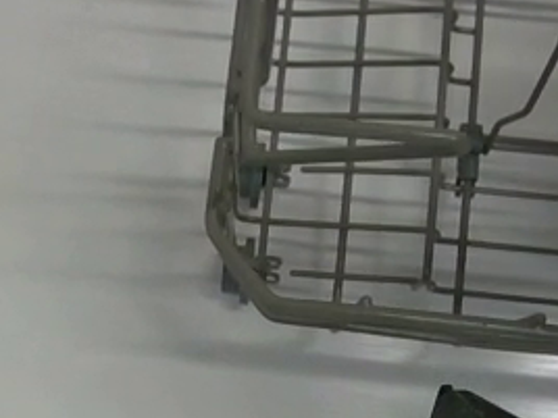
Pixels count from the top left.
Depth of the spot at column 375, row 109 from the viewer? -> around 472 mm
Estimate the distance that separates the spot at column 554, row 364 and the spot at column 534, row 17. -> around 198 mm
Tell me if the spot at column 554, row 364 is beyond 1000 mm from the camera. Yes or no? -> no
